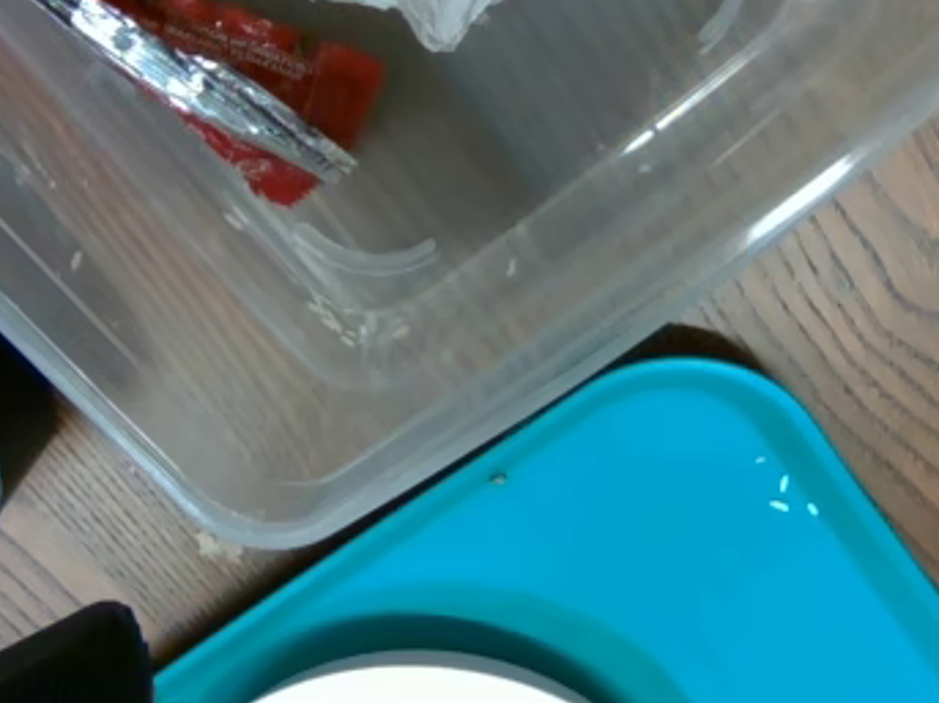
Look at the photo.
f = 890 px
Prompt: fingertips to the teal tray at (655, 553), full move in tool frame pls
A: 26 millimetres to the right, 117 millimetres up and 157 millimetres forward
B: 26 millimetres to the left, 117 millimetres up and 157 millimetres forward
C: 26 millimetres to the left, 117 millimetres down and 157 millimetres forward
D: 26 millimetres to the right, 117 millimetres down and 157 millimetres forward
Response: D

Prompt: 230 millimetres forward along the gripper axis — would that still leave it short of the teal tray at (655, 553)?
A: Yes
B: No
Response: B

